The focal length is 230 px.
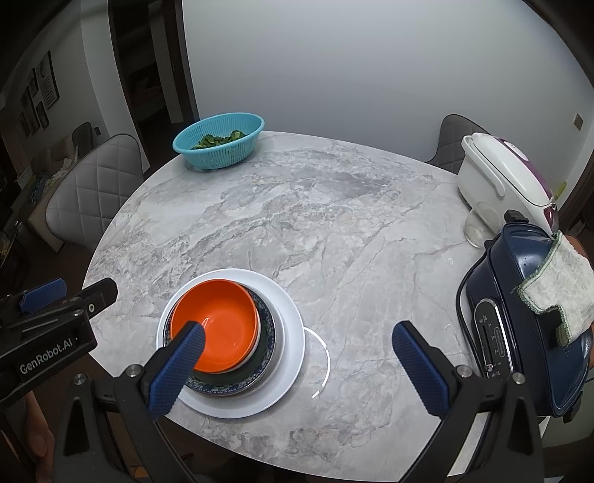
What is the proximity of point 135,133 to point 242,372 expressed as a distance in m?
2.423

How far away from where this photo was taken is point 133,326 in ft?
1.015

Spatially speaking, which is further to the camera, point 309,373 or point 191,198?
point 191,198

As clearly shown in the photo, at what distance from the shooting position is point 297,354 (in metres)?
0.275

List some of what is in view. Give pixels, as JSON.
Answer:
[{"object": "dark blue appliance", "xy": [520, 334]}, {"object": "cloth", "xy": [557, 282]}]

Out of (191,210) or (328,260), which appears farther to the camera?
(191,210)

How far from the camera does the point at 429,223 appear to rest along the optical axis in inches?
17.68

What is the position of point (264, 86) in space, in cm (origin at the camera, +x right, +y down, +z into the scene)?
(-16.9, -84.0, 87.8)

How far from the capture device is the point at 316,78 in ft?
2.597

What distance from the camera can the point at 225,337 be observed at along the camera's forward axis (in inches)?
10.01

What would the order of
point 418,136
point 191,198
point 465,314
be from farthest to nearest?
1. point 418,136
2. point 191,198
3. point 465,314

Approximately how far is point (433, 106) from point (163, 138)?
294.8cm

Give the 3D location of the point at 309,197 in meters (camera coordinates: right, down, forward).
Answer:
(0.024, -0.132, 0.482)

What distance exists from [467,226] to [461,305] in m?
0.203

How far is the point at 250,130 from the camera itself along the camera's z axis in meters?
0.597

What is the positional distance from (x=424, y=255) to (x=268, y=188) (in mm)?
363

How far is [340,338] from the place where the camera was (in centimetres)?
31.2

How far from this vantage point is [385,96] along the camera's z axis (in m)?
0.775
